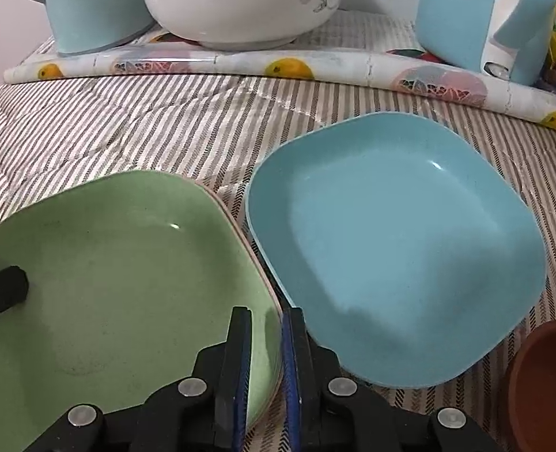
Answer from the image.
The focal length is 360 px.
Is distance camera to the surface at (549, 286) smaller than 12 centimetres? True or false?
False.

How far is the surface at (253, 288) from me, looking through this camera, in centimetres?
13.5 centimetres.

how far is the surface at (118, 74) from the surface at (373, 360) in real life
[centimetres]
31.0 centimetres.

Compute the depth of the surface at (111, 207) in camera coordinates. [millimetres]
173 millimetres.

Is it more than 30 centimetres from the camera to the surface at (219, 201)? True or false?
False.

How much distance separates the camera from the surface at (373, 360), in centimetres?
13.6 centimetres.

